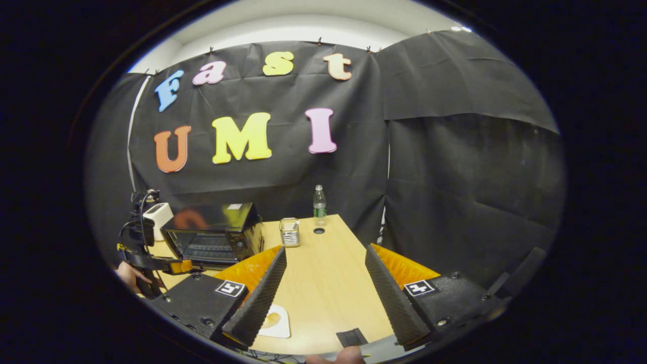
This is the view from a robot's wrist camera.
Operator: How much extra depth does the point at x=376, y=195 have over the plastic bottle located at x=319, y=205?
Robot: 305 mm.
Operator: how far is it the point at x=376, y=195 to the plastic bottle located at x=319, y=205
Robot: 495 mm.
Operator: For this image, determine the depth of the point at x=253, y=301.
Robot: 61 mm.
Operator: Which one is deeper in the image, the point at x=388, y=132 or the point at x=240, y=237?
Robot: The point at x=388, y=132.
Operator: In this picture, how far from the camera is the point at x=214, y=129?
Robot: 723 mm.
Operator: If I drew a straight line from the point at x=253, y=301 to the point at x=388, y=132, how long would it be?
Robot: 1129 mm.
